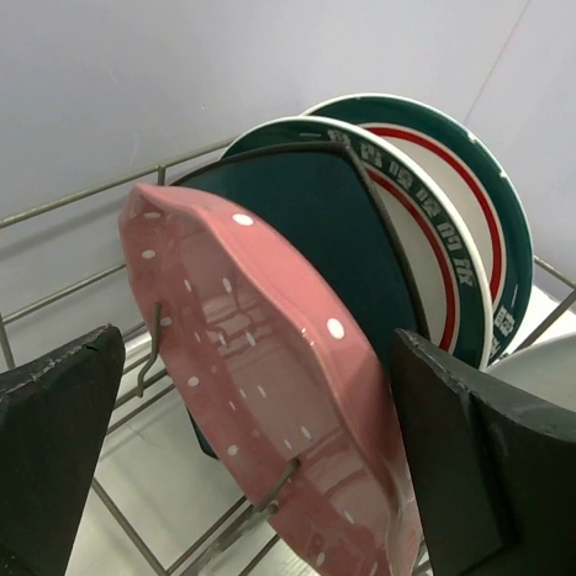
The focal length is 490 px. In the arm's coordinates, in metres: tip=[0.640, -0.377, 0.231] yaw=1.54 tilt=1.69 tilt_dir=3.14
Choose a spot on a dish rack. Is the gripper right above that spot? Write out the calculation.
Dish rack: at (223, 532)
Spot straight below the gripper: (253, 339)
Error right in the picture ≈ 0.017 m, after correcting for the viewing angle (in raw pixels, the point is left of the landing spot)
Error up in the picture ≈ 0.013 m, after correcting for the viewing angle (in raw pixels, the point is below the landing spot)
Picture right, in the arm's axes = (cos(yaw), sin(yaw)) = (cos(1.54), sin(1.54)) = (0.031, 1.000)
Picture up, in the arm's axes = (-sin(yaw), cos(yaw)) = (-1.000, 0.031)
Move = error right · picture right + error up · picture up = 0.017 · (0.031, 1.000) + 0.013 · (-1.000, 0.031) = (-0.012, 0.017) m
New position = tip + move = (0.640, -0.377) + (-0.012, 0.017) = (0.628, -0.360) m
Length of the move = √((-0.012)² + 0.017²) = 0.021 m
Lined up (within 0.02 m)? 0.021 ≥ 0.02, so no
